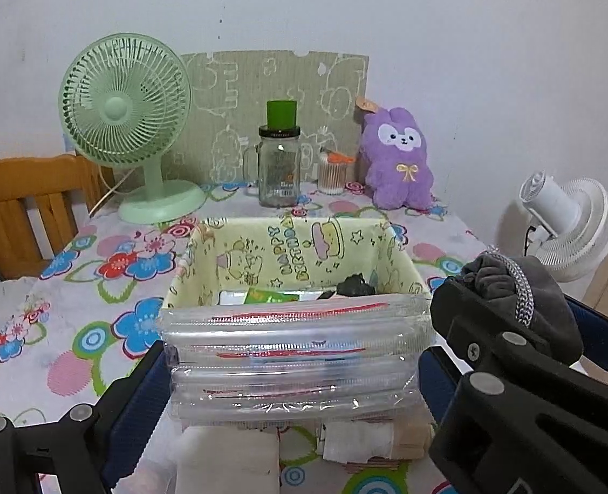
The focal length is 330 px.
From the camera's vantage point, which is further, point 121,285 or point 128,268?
point 128,268

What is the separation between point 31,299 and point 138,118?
0.978ft

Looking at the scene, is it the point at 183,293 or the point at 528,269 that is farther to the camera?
the point at 183,293

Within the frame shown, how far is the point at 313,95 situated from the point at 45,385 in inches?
25.96

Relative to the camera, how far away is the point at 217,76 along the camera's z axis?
590 millimetres

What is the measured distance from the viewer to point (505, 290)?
0.10 meters

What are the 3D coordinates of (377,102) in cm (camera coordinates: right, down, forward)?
(15.7, -30.7, 64.8)

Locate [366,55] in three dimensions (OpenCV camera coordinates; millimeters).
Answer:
(130, -394, 595)

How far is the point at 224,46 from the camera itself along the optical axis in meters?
0.56

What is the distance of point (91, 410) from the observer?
0.210ft

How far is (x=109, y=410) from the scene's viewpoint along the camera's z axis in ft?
0.22

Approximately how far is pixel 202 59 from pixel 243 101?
126 mm

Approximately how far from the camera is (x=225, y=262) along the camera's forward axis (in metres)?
0.34

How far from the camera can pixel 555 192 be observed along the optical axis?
0.60 m

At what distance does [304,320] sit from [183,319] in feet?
0.14

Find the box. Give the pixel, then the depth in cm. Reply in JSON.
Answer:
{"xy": [294, 255], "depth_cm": 34.5}

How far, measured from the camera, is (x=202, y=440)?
7.74 inches

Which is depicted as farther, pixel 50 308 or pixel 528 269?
pixel 50 308
